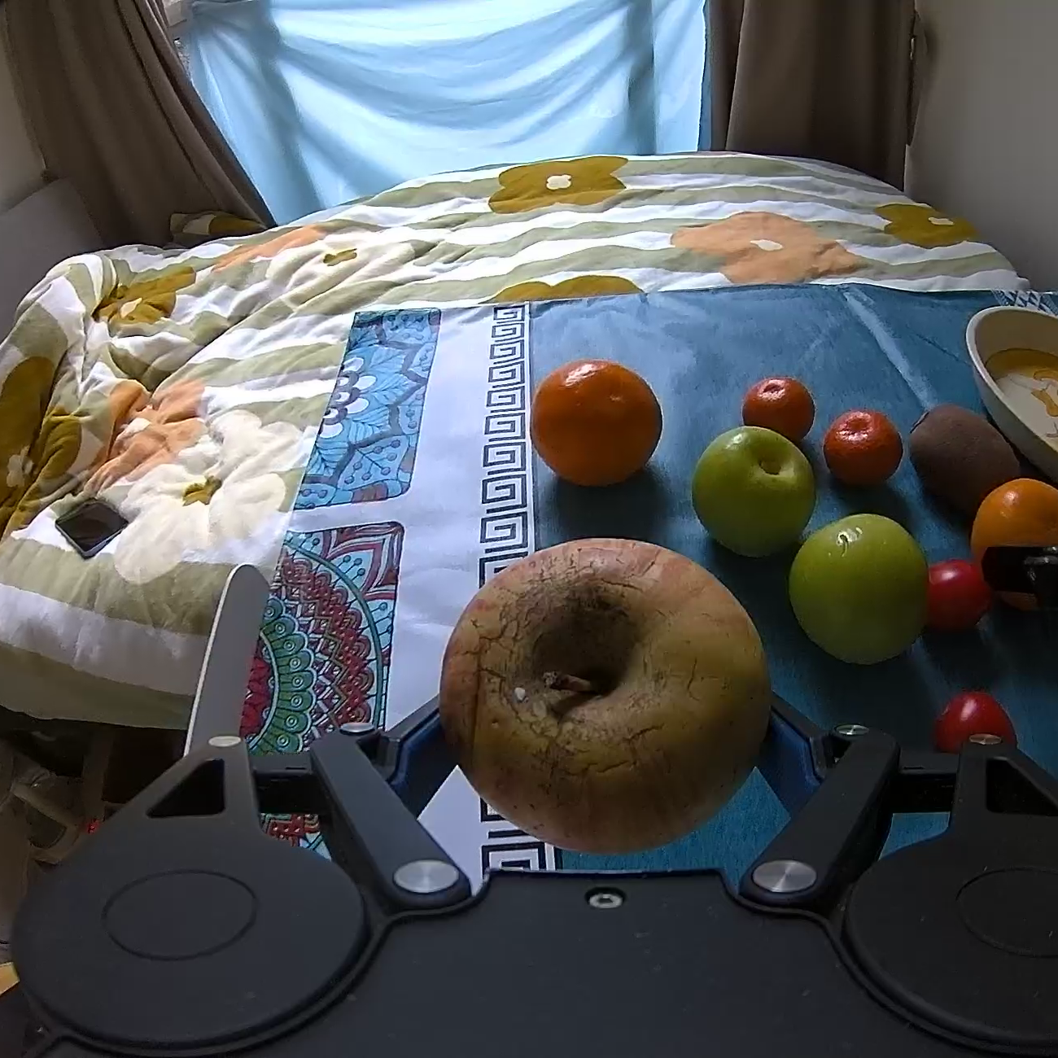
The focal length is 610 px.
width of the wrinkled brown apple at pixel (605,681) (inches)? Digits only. 2.5
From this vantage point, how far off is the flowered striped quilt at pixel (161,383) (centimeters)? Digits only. 75.8
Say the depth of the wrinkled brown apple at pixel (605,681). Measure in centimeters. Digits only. 11.3
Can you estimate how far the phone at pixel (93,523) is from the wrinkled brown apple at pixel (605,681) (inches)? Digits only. 31.9
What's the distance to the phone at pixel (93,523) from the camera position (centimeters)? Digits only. 57.6
